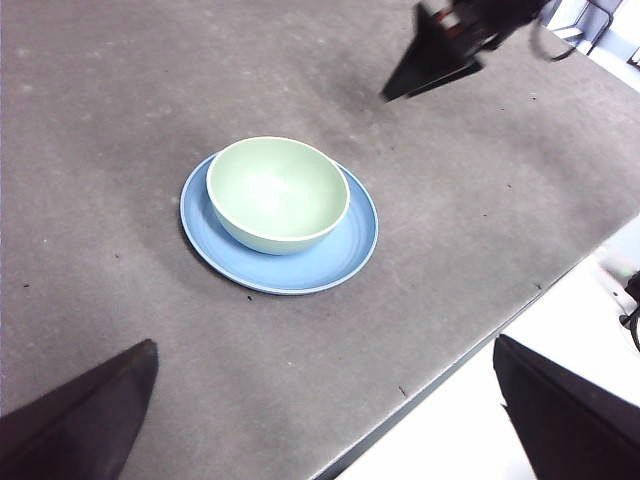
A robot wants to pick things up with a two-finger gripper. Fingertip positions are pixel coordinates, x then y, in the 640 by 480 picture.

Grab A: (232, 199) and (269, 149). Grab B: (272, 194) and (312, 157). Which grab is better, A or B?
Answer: B

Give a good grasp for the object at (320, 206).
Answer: [[282, 203], [351, 242]]

